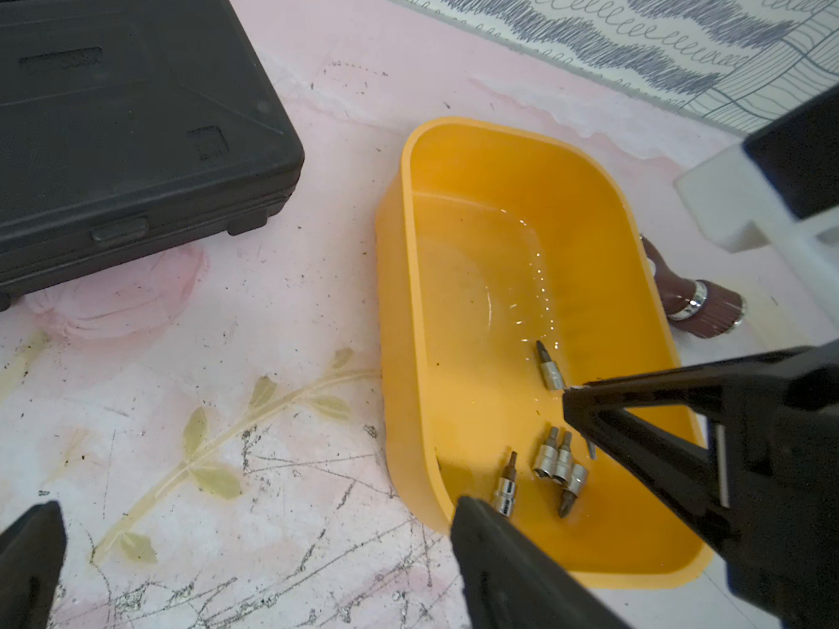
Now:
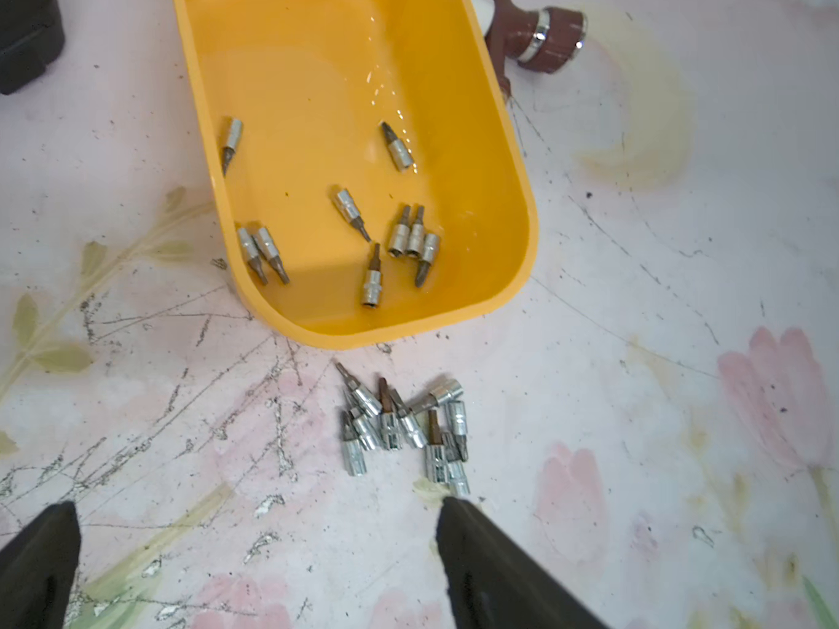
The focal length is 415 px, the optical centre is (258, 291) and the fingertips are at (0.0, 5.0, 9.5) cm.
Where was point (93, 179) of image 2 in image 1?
[277, 320]
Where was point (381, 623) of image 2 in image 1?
out of view
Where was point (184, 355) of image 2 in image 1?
[324, 515]
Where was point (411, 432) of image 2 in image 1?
out of view
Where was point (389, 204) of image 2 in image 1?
[536, 421]
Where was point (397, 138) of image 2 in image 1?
[551, 360]
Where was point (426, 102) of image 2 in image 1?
[583, 333]
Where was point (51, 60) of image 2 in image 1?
[269, 216]
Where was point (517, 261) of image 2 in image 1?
[692, 551]
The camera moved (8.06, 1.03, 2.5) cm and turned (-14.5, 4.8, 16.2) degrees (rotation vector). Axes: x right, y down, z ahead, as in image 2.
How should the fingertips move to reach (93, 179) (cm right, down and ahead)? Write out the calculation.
Match in image 1: (277, 320)
Lens distortion: small
With the camera's turn undone = (277, 320) rotated by (14.5, -4.8, -16.2) degrees = (235, 214)
Disparity in x = 235 - 93 = 142 px
Pixels from centre = 235 - 258 = -23 px
Depth = (focal length × move right - pixels from centre × move ahead) / disparity = (415 × 8.06 - (-23) × 2.5) / 142 = (3344.9 - (-57.5)) / 142 = 3402.4 / 142 = 24.0 cm
Right of the camera ≈ -9.5 cm
Down from the camera ≈ -6.1 cm
Offset = (right, down, depth) - fingertips = (-9.5, -6.1, 24.0) - (0.0, 5.0, 9.5) = (-9.5, -11.1, 14.5) cm
Between the fingers? no
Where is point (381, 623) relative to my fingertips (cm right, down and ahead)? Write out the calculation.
Match in image 1: out of view, so can't triangulate
Depth ≈ 22.7 cm
Right of the camera ≈ 6.8 cm
Down from the camera ≈ 17.1 cm
Offset = (right, down, depth) - fingertips = (6.8, 17.1, 22.7) - (0.0, 5.0, 9.5) = (6.8, 12.1, 13.2) cm
Between the fingers? no
